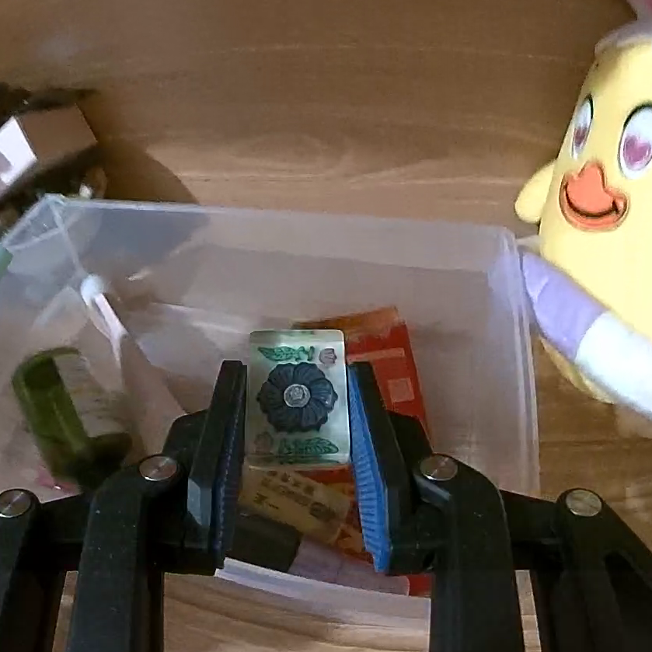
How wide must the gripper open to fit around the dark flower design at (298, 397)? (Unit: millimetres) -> 18 mm.
